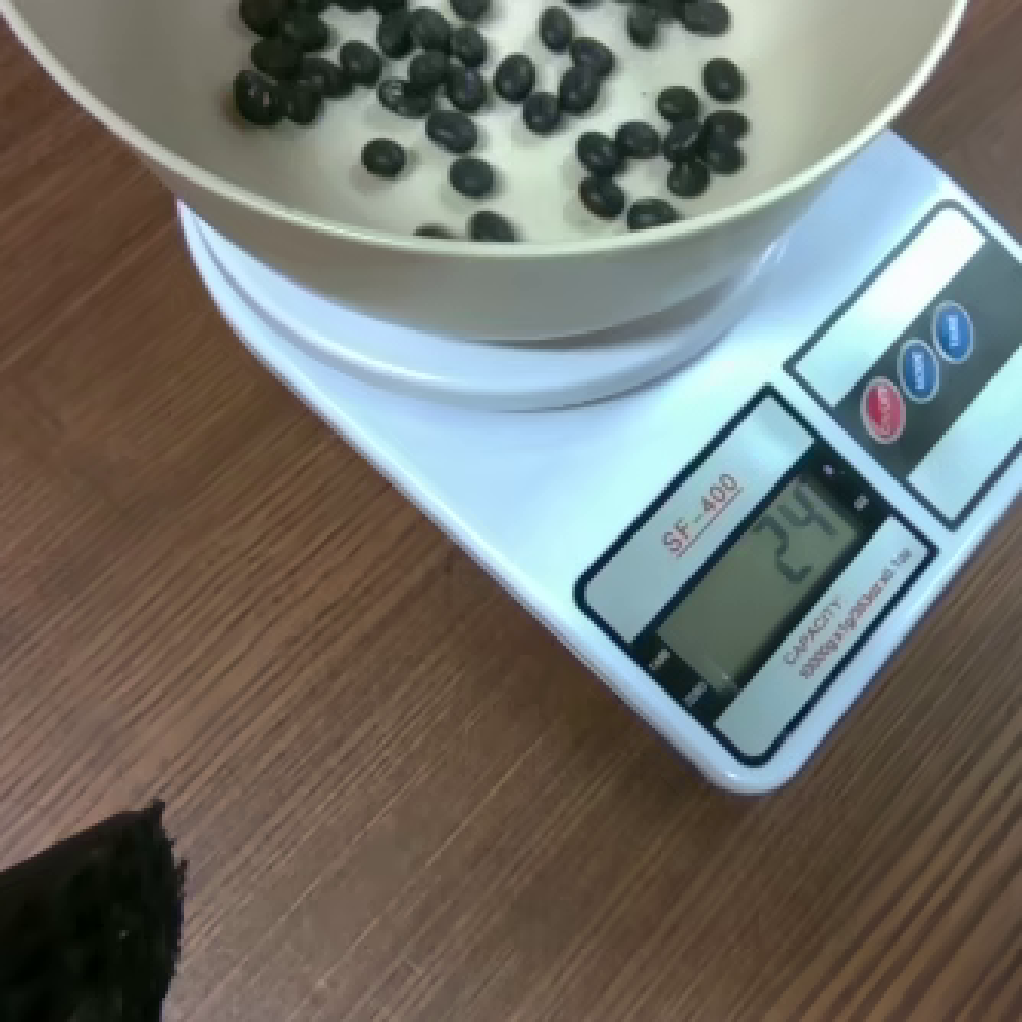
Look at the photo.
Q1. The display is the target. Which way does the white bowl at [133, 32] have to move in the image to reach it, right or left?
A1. Right.

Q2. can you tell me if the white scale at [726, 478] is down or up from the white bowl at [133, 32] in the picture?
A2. Down.

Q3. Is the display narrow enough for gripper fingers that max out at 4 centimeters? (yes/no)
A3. Yes.

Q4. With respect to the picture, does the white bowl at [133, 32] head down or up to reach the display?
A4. Down.

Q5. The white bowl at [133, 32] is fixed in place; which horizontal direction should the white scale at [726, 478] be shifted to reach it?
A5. Left.

